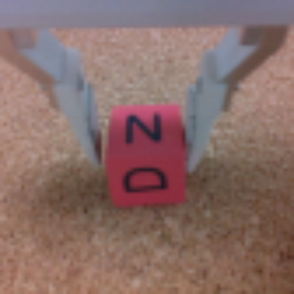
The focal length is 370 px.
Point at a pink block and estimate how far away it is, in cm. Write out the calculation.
Position in the image: (145, 152)
Edge pixels: (145, 106), (145, 204)
Size in the image = 204 - 106 = 98 px
Real size ≈ 4.8 cm
Distance from the camera = focal length * real size / size in the image = 370 * 4.8 / 98 = 18.1 cm
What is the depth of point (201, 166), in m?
0.197
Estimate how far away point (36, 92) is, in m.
0.257
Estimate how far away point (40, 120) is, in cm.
23.4
